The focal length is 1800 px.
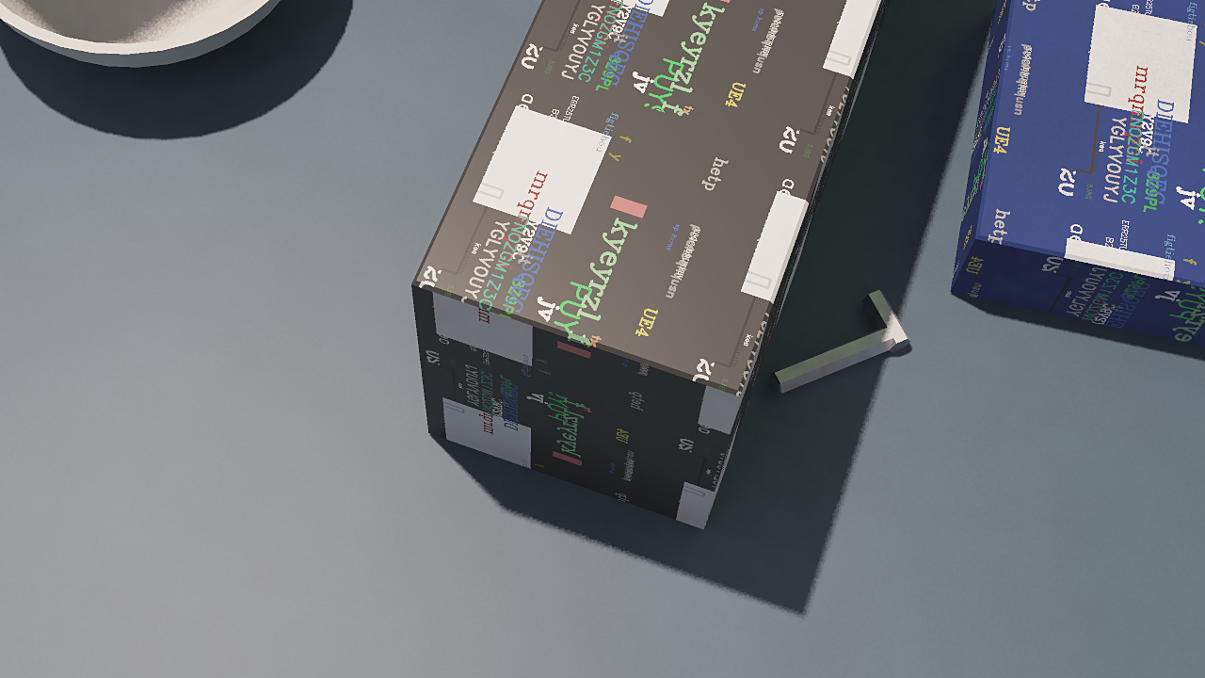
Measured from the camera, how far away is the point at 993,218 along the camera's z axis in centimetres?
42.6

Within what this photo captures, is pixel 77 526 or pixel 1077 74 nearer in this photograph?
pixel 77 526

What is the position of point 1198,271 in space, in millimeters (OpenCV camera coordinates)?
(140, -16, 422)

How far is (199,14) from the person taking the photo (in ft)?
1.550

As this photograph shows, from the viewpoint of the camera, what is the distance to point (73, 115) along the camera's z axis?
46.2cm

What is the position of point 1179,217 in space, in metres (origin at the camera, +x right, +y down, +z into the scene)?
(0.138, -0.029, 0.429)

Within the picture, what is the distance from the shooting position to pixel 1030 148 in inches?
17.14

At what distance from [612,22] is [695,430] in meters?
0.090

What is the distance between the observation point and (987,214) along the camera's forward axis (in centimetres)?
42.7

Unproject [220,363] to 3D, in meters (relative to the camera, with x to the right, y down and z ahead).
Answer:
(-0.092, 0.006, 0.433)

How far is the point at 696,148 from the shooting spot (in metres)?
0.374

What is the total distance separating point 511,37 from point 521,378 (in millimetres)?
133

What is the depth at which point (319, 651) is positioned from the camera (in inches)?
15.89

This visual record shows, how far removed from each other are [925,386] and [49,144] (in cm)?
22.9

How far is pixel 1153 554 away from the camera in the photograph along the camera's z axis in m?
0.422

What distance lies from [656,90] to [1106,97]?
0.425ft

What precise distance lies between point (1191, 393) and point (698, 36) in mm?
156

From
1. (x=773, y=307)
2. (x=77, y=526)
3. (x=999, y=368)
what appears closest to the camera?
(x=773, y=307)

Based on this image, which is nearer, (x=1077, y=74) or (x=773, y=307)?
(x=773, y=307)

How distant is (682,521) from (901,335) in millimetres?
72

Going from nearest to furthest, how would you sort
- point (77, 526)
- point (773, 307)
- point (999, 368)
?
point (773, 307) < point (77, 526) < point (999, 368)

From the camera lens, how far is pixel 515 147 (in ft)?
1.221
